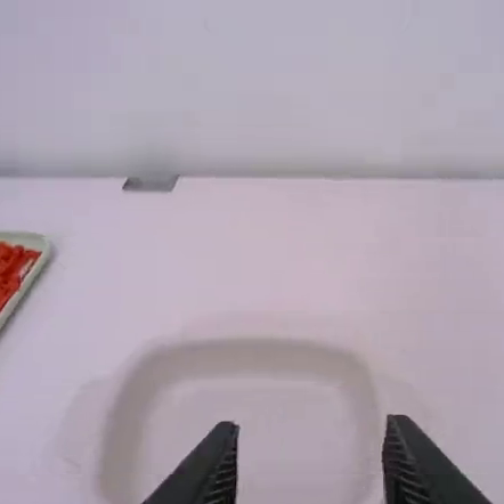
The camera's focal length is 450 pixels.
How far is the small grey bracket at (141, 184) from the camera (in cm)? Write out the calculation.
Real size: about 6.6 cm
Opposite edges: (123, 184), (175, 184)
Size in the image = 175 - 123 = 52 px
Distance = focal length * real size / size in the image = 450 * 6.6 / 52 = 57.1 cm
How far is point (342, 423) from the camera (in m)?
0.328
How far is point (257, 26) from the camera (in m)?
0.463
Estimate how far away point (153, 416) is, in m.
0.335
